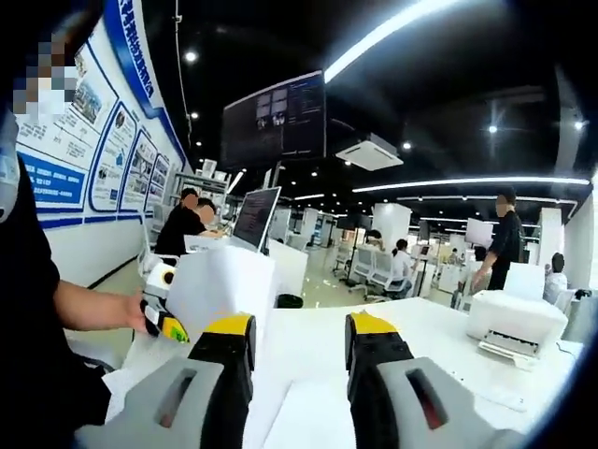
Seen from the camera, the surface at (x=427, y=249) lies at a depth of 291.8 cm.
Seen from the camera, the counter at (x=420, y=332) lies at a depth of 47.3 cm.
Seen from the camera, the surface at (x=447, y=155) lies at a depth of 271.6 cm.
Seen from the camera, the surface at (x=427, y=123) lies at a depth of 218.9 cm.
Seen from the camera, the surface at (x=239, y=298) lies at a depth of 21.0 cm.
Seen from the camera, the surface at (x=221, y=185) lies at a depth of 451.9 cm.
